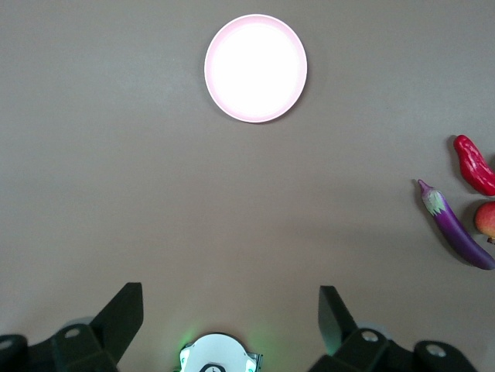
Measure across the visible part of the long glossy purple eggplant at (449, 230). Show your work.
Real size: about 4.0 cm
Edge pixels: (443, 235), (459, 222)
Apparent size = sqrt((459 - 443)^2 + (235 - 222)^2) = 21 px
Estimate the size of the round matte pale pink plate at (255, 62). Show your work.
Real size: about 19.7 cm
Edge pixels: (218, 105), (292, 31)
Apparent size = sqrt((292 - 218)^2 + (105 - 31)^2) = 105 px
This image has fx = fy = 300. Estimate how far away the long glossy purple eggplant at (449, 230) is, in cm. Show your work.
Distance = focal length * real size / apparent size = 300 * 4.0 / 21 = 57.1 cm
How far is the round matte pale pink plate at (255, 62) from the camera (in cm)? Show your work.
Distance = focal length * real size / apparent size = 300 * 19.7 / 105 = 56.3 cm
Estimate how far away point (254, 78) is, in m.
0.597
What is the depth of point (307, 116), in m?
0.610
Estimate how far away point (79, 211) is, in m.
0.685
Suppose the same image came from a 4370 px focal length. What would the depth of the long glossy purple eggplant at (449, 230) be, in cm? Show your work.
Distance = focal length * real size / apparent size = 4370 * 4.0 / 21 = 832.4 cm
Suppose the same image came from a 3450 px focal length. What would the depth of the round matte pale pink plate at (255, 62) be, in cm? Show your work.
Distance = focal length * real size / apparent size = 3450 * 19.7 / 105 = 647.3 cm
